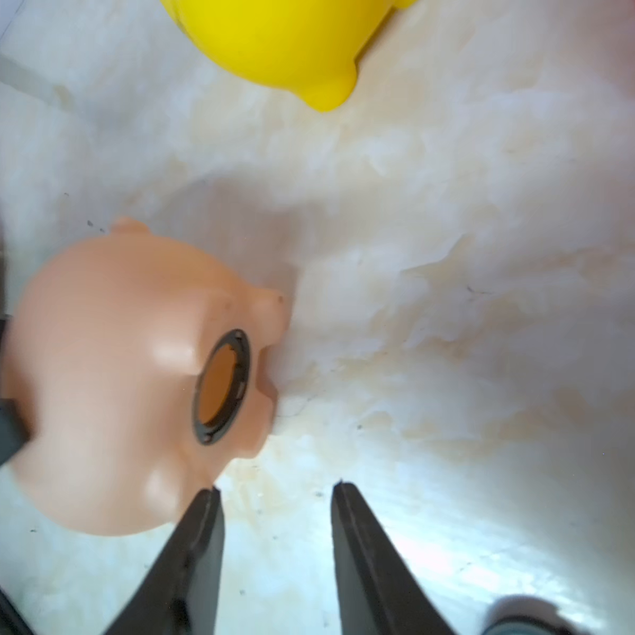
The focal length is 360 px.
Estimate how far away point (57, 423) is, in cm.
11.4
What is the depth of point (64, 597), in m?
0.31
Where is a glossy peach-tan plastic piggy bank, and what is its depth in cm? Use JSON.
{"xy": [138, 332], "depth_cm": 11.2}
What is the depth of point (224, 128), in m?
0.22
